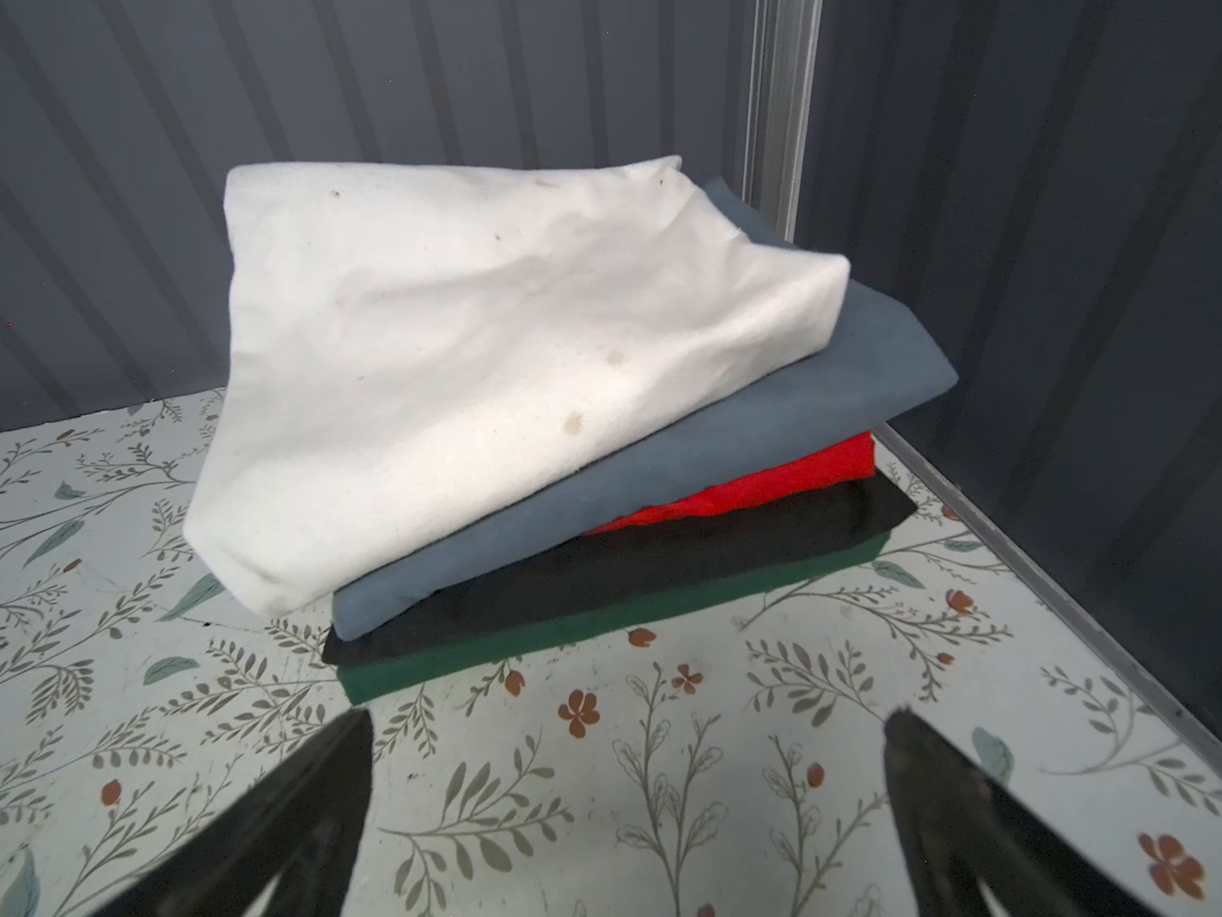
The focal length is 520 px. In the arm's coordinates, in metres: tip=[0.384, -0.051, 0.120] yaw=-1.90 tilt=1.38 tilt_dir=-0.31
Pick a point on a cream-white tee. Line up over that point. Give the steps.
Cream-white tee: at (494, 358)
Going straight down, the gripper lands at: (643, 913)
Gap right in the picture ~ -0.048 m
Gap up in the picture ~ 0.125 m
Picture right, in the arm's axes = (cos(yaw), sin(yaw)) = (cos(-1.90), sin(-1.90)) = (-0.323, -0.946)
Picture up, in the arm's axes = (-sin(yaw), cos(yaw)) = (0.946, -0.323)
Move = gap right * picture right + gap up * picture up = -0.048 * (-0.323, -0.946) + 0.125 * (0.946, -0.323) = (0.134, 0.005) m
Target = tip + move = (0.384, -0.051) + (0.134, 0.005) = (0.518, -0.046) m
Distance to move = sqrt(0.134**2 + 0.005**2) = 0.134 m
Lined up to begin with (within 0.02 m)? 0.134 >= 0.02, so no
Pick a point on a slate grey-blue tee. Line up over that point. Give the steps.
Slate grey-blue tee: at (756, 429)
Going straight down, the gripper lands at: (643, 913)
Gap right in the picture ~ 0.048 m
Gap up in the picture ~ 0.114 m
Picture right, in the arm's axes = (cos(yaw), sin(yaw)) = (cos(-1.90), sin(-1.90)) = (-0.323, -0.946)
Picture up, in the arm's axes = (-sin(yaw), cos(yaw)) = (0.946, -0.323)
Move = gap right * picture right + gap up * picture up = 0.048 * (-0.323, -0.946) + 0.114 * (0.946, -0.323) = (0.092, -0.082) m
Target = tip + move = (0.384, -0.051) + (0.092, -0.082) = (0.476, -0.133) m
Distance to move = sqrt(0.092**2 + (-0.082)**2) = 0.123 m
Lined up to begin with (within 0.02 m)? 0.123 >= 0.02, so no
